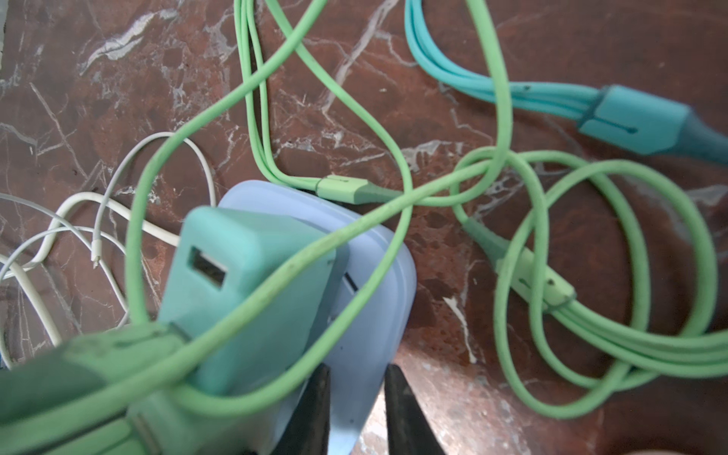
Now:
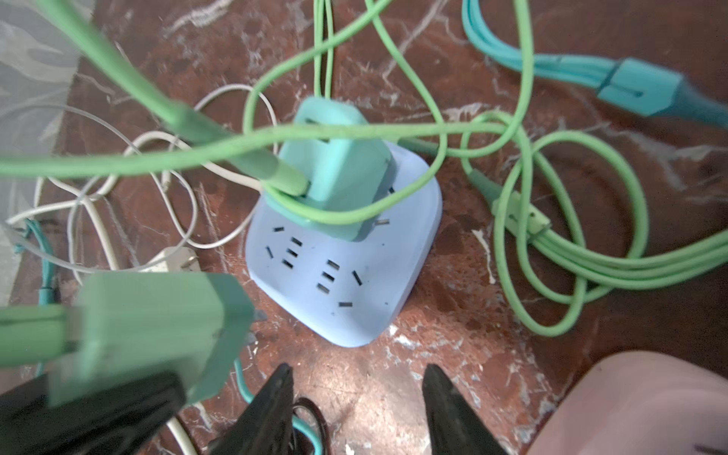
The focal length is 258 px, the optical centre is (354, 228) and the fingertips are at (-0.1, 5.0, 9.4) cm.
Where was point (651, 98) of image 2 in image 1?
[649, 136]
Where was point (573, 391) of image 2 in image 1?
out of view
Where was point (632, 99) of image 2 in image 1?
[624, 135]
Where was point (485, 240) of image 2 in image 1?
[460, 310]
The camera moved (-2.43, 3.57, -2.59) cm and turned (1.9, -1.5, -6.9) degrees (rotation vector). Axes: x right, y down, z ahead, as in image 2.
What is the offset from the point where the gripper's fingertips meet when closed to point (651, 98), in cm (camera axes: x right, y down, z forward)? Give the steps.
Same point in image 1: (649, 136)
Lens distortion: small
Without the rotation = (649, 136) rotated by (-1.9, 1.5, 6.9) degrees = (671, 180)
Disparity in y = 180 - 98 = 82 px
Pixels from centre = 180 - 228 = -48 px
Depth = (focal length × move down - pixels from centre × move ahead) / disparity = (258 × 3.57 - (-48) × (-2.59)) / 82 = (921.06 - 124.32) / 82 = 796.74 / 82 = 9.7 cm
Right of the camera ≈ 11.2 cm
Down from the camera ≈ -4.6 cm
From the fingertips = (right, down, depth) - fingertips = (11.2, -4.6, 9.7) - (-0.1, 5.0, 9.4) = (11.3, -9.6, 0.3) cm
Would the fingertips close on that exact spot? no
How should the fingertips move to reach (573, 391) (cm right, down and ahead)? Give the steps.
Same point in image 1: out of view, so can't triangulate
Depth by eye ≈ 11.0 cm
Right of the camera ≈ 9.4 cm
Down from the camera ≈ 6.5 cm
From the fingertips = (right, down, depth) - fingertips = (9.4, 6.5, 11.0) - (-0.1, 5.0, 9.4) = (9.5, 1.5, 1.6) cm
Would the fingertips close on that exact spot? no
